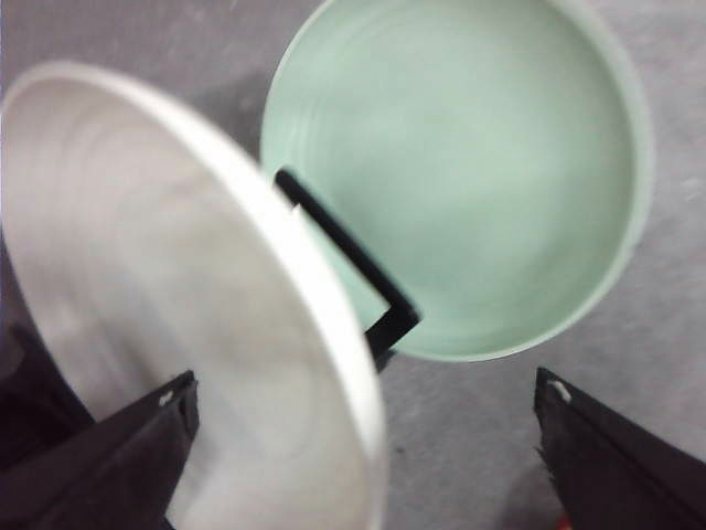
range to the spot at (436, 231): 0.281 meters.
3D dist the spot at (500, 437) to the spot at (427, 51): 0.231 meters.
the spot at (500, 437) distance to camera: 0.313 meters.
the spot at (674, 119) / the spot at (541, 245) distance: 0.324 meters.
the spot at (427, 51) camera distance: 0.261 meters.
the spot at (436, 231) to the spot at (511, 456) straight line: 0.148 meters.
